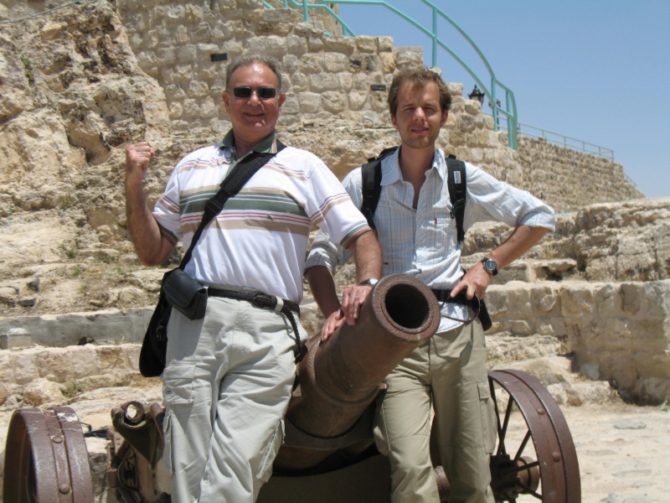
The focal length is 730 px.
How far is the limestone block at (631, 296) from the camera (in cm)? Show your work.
Opposite edges: (631, 282), (632, 314)
True span: about 27.4 cm
Apparent span = sqrt((632 - 631)^2 + (314 - 282)^2) = 32 px
Distance = focal length * true span / apparent span = 730 * 27.4 / 32 = 625.1 cm
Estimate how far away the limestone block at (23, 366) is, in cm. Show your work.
Opposite edges: (1, 369), (39, 369)
True span: about 32.0 cm
Apparent span = 39 - 1 = 38 px
Distance = focal length * true span / apparent span = 730 * 32.0 / 38 = 614.7 cm
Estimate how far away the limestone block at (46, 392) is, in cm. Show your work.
Opposite edges: (22, 394), (61, 389)
True span: about 32.2 cm
Apparent span = sqrt((61 - 22)^2 + (394 - 389)^2) = 39 px
Distance = focal length * true span / apparent span = 730 * 32.2 / 39 = 602.7 cm
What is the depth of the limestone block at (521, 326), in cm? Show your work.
Opposite edges: (508, 328), (531, 328)
True span: about 23.0 cm
Apparent span = 531 - 508 = 23 px
Distance = focal length * true span / apparent span = 730 * 23.0 / 23 = 730.0 cm
